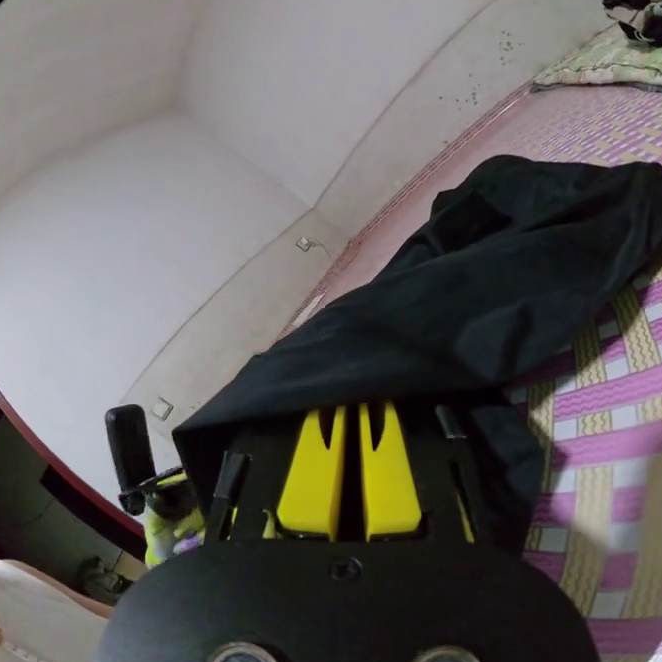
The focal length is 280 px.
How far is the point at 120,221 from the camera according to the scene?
1.566 meters

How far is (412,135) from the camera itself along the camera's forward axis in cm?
153.4

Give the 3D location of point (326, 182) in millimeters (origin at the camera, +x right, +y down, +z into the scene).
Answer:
(-52, -1181, 2081)

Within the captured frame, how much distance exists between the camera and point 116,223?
154.6cm

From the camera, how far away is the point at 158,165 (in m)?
1.809

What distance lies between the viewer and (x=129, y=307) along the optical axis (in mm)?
1467

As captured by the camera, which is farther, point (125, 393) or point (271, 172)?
point (271, 172)

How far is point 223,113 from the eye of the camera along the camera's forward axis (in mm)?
1928

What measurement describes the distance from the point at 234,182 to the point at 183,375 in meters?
1.568

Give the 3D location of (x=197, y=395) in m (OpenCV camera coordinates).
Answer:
(-0.780, 0.361, 1.511)

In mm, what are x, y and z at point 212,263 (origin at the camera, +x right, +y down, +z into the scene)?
(-810, -463, 1812)

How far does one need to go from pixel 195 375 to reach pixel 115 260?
92.5cm

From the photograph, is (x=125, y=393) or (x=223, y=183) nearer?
(x=125, y=393)

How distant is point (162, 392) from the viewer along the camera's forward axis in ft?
4.656

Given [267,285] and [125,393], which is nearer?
[125,393]

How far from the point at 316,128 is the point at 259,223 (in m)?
0.831

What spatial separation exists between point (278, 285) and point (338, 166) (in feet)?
3.301

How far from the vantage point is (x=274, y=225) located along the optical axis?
6.936 ft

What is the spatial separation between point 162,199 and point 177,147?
619mm

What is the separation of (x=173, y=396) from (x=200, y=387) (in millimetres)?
168

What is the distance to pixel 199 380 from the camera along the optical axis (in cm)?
154.7
